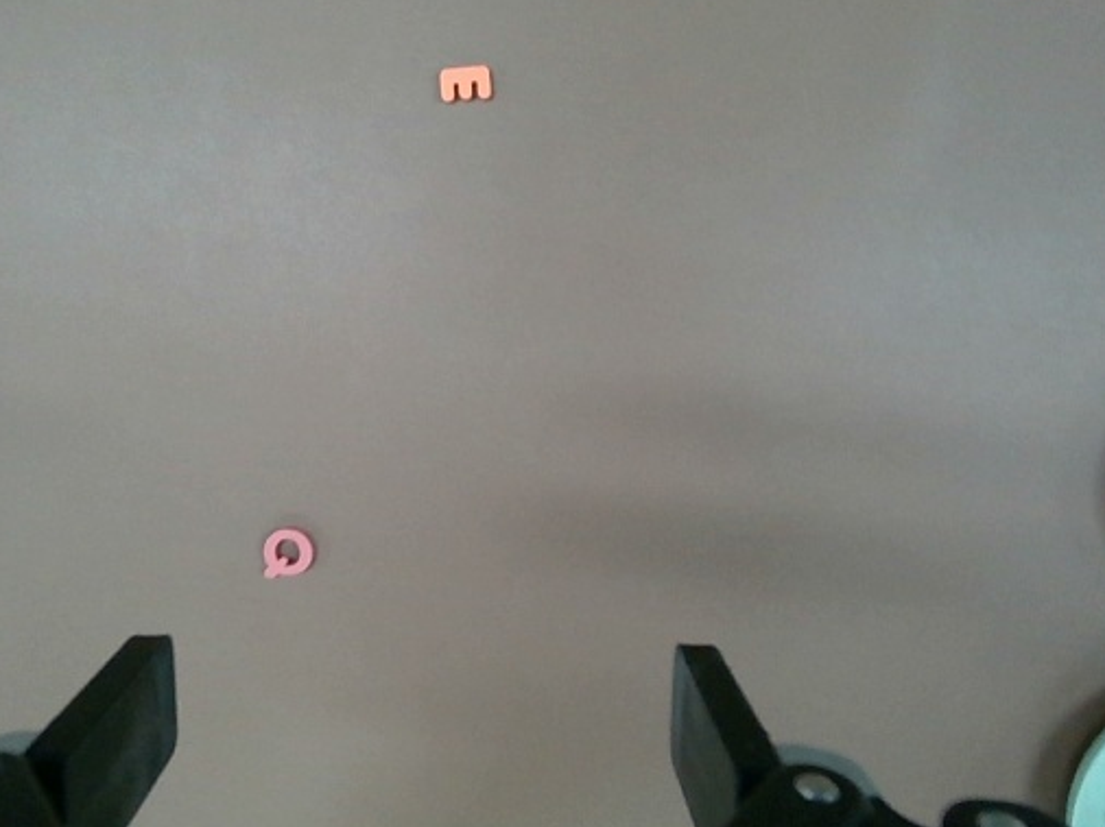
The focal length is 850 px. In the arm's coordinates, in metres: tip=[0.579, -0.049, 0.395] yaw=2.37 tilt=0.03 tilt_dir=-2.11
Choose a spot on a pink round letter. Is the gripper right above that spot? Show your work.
Pink round letter: at (287, 555)
Spot straight below the gripper: (468, 422)
Offset right in the image ≈ -0.126 m
Offset up in the image ≈ -0.089 m
Image right, in the arm's axes = (cos(yaw), sin(yaw)) = (cos(2.37), sin(2.37)) = (-0.717, 0.697)
Image up, in the arm's axes = (-sin(yaw), cos(yaw)) = (-0.697, -0.717)
Move = offset right × image right + offset up × image up = -0.126 × (-0.717, 0.697) + (-0.089) × (-0.697, -0.717) = (0.152, -0.024) m
Goal = tip + move = (0.579, -0.049) + (0.152, -0.024) = (0.731, -0.073) m
Length of the move = √(0.152² + (-0.024)²) = 0.154 m
Lined up (within 0.02 m)? 0.154 ≥ 0.02, so no
